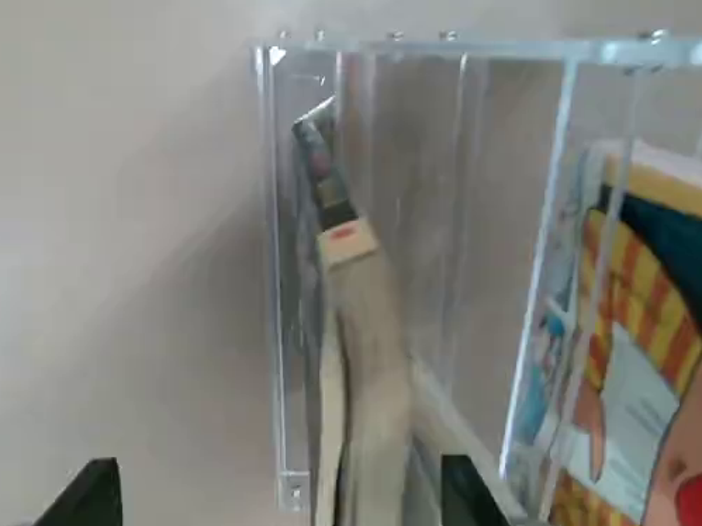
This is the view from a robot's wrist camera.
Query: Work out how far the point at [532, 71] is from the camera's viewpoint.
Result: about 30.1 cm
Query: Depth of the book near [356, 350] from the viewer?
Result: about 11.5 cm
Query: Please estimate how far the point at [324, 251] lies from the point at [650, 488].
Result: about 9.3 cm
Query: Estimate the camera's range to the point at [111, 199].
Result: about 32.8 cm
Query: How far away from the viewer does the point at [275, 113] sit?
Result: about 30.9 cm
